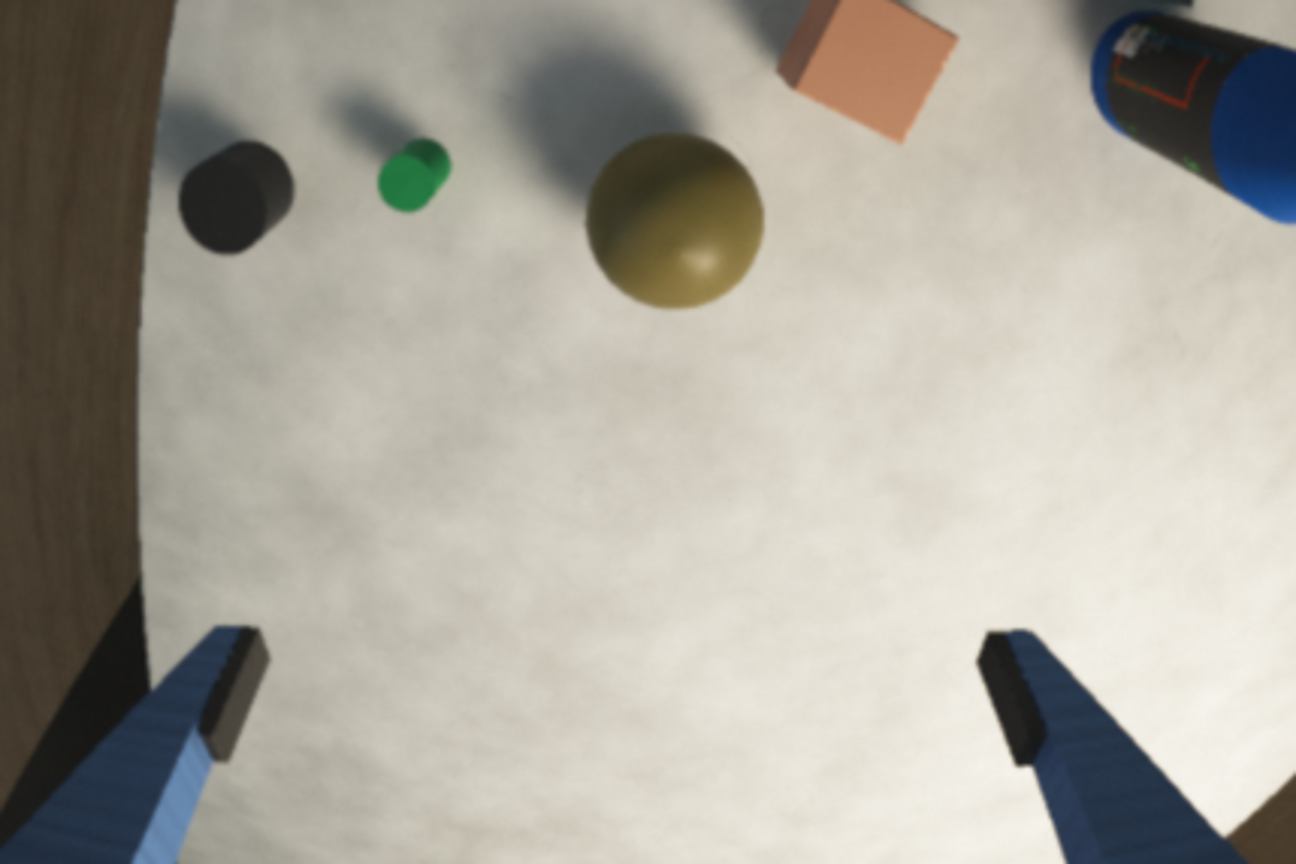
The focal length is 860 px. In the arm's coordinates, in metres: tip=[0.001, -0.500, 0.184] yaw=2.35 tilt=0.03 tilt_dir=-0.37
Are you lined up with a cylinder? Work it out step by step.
Cylinder: pixel (415, 176)
Where the gripper would land: (645, 145)
Gap right in the picture ≈ -0.085 m
Gap up in the picture ≈ -0.013 m
Picture right, in the arm's axes = (cos(yaw), sin(yaw)) = (cos(2.35), sin(2.35)) = (-0.703, 0.711)
Picture up, in the arm's axes = (-sin(yaw), cos(yaw)) = (-0.711, -0.703)
Move = gap right × picture right + gap up × picture up = -0.085 × (-0.703, 0.711) + (-0.013) × (-0.711, -0.703) = (0.069, -0.051) m
Target = tip + move = (0.001, -0.500) + (0.069, -0.051) = (0.070, -0.551) m
Distance to move = √(0.069² + (-0.051)²) = 0.086 m
Lined up (within 0.02 m)? 0.086 ≥ 0.02, so no
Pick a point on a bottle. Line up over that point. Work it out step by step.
Bottle: pixel (1258, 122)
Where the gripper would land: (645, 145)
Gap right in the picture ≈ 0.184 m
Gap up in the picture ≈ 0.041 m
Picture right, in the arm's axes = (cos(yaw), sin(yaw)) = (cos(2.35), sin(2.35)) = (-0.703, 0.711)
Picture up, in the arm's axes = (-sin(yaw), cos(yaw)) = (-0.711, -0.703)
Move = gap right × picture right + gap up × picture up = 0.184 × (-0.703, 0.711) + 0.041 × (-0.711, -0.703) = (-0.159, 0.102) m
Target = tip + move = (0.001, -0.500) + (-0.159, 0.102) = (-0.158, -0.398) m
Distance to move = √((-0.159)² + 0.102²) = 0.189 m
Lined up before moving (within 0.02 m)? 0.189 ≥ 0.02, so no
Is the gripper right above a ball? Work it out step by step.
Ball: pixel (675, 222)
Where the gripper would land: (645, 145)
Gap right in the picture ≈ 0.009 m
Gap up in the picture ≈ -0.020 m
Picture right, in the arm's axes = (cos(yaw), sin(yaw)) = (cos(2.35), sin(2.35)) = (-0.703, 0.711)
Picture up, in the arm's axes = (-sin(yaw), cos(yaw)) = (-0.711, -0.703)
Move = gap right × picture right + gap up × picture up = 0.009 × (-0.703, 0.711) + (-0.020) × (-0.711, -0.703) = (0.008, 0.020) m
Target = tip + move = (0.001, -0.500) + (0.008, 0.020) = (0.009, -0.480) m
Distance to move = √(0.008² + 0.020²) = 0.022 m
Lined up (within 0.02 m)? 0.022 ≥ 0.02, so no
